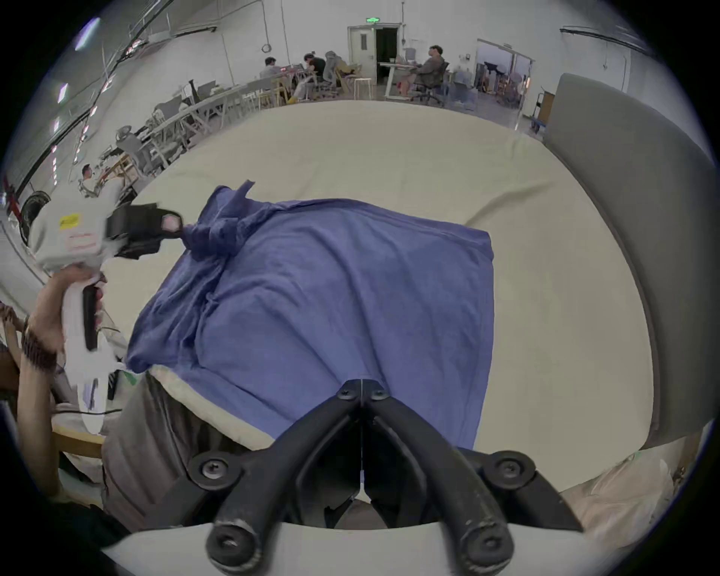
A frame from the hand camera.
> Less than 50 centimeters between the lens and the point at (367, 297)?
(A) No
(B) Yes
B
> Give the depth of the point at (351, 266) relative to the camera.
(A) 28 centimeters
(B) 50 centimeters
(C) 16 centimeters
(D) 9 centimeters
A
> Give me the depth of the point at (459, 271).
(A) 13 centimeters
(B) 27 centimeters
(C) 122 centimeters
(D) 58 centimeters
B
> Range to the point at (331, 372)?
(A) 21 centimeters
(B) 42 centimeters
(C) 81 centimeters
A
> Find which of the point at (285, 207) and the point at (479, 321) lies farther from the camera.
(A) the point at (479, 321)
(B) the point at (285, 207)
B
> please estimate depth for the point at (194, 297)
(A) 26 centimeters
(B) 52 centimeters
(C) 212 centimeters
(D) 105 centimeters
A
